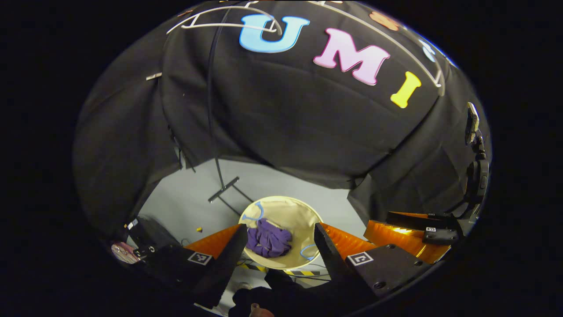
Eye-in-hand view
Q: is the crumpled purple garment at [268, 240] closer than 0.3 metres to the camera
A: No
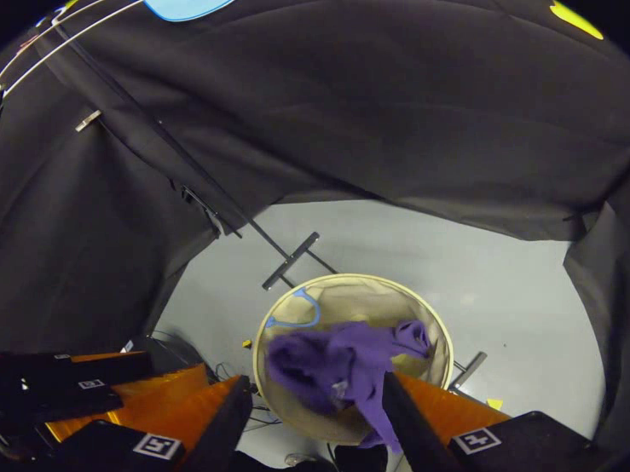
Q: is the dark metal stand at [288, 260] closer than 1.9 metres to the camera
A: Yes
